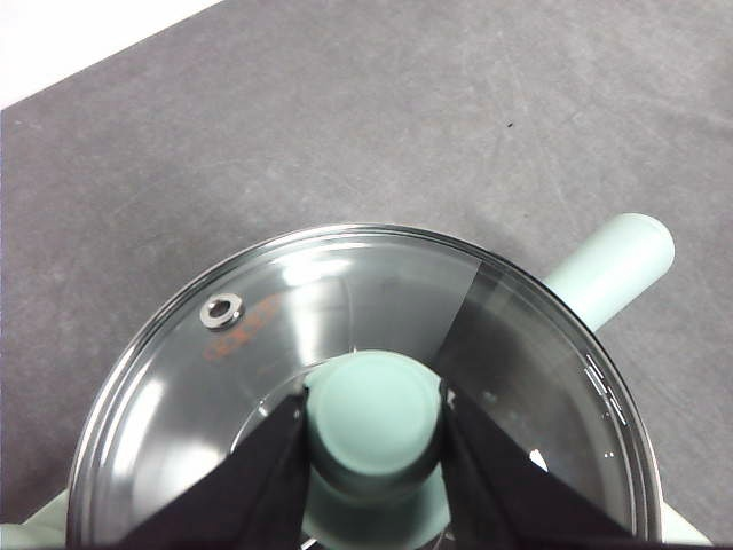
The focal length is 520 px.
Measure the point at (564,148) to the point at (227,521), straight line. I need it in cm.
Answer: Estimated: 39.7 centimeters.
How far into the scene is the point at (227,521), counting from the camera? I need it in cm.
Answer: I'd estimate 7.2 centimeters.
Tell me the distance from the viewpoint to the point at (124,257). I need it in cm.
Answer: Estimated at 34.2 centimeters.
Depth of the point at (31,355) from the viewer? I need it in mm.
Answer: 307 millimeters.
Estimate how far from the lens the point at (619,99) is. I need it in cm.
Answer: The depth is 43.7 centimeters.
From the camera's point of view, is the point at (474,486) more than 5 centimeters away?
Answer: Yes.
